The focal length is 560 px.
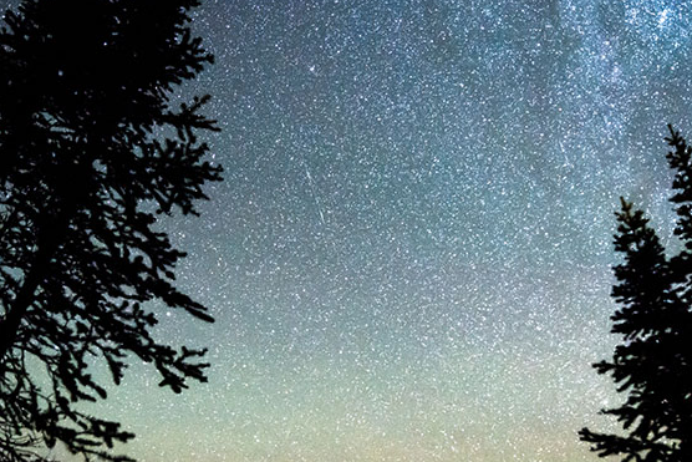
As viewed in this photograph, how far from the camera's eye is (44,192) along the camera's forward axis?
8495mm

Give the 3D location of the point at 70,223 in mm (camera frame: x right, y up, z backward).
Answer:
(-4045, 63, -8458)

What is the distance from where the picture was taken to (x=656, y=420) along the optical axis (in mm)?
11430

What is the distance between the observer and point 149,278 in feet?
27.1

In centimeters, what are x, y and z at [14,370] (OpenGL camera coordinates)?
(-444, -190, -748)

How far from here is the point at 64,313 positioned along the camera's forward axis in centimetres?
782

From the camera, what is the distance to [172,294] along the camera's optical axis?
8141mm

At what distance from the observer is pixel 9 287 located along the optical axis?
308 inches

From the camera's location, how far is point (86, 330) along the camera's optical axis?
776cm

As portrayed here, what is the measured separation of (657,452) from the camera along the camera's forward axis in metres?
10.8

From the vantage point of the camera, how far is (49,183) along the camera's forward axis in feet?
28.0

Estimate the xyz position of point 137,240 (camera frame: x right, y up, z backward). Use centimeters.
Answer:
(-314, -19, -863)
